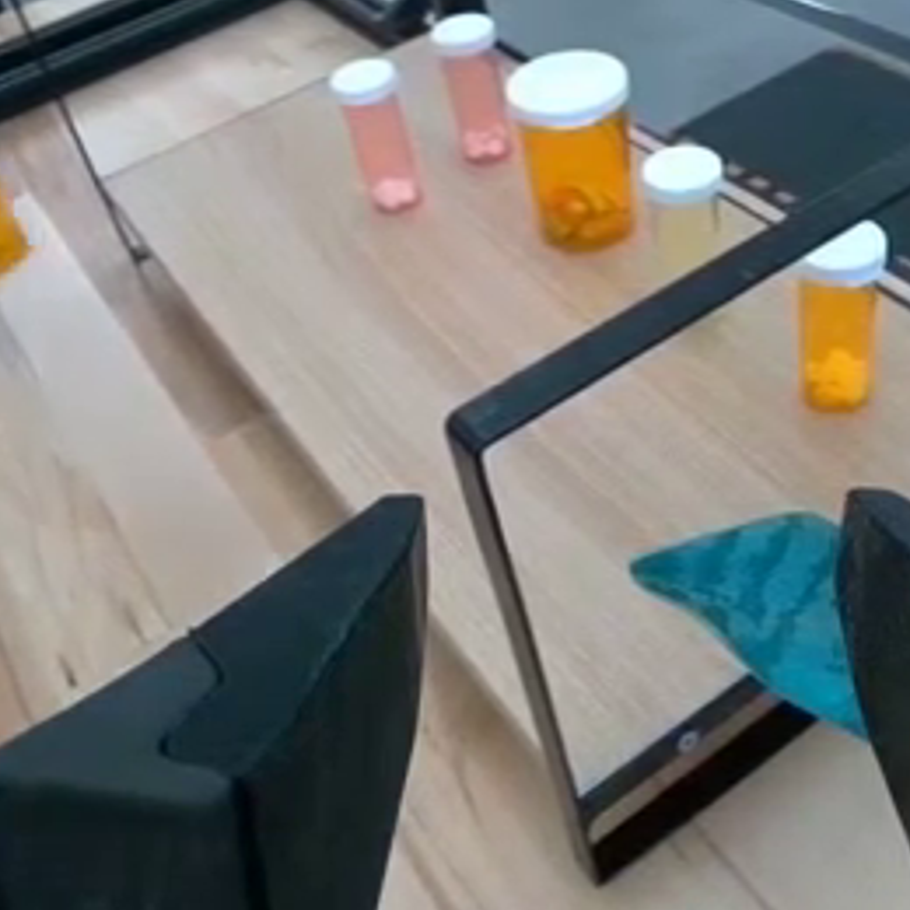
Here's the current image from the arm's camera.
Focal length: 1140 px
<question>Depth estimate for the small orange bottle at pixel (834, 313), please. I need it in mm.</question>
<answer>349 millimeters.</answer>
<question>Width across the large orange bottle at pixel (572, 148), please. I need it in mm.</question>
<answer>39 millimeters.</answer>
<question>Roughly how long would you say the large orange bottle at pixel (572, 148) is in mm?</question>
<answer>76 millimeters.</answer>
<question>What is the depth value of the large orange bottle at pixel (572, 148) in mm?</question>
<answer>416 millimeters.</answer>
<question>At what distance from the camera does the pale bottle at pixel (684, 194) appear in mm?</question>
<answer>381 millimeters.</answer>
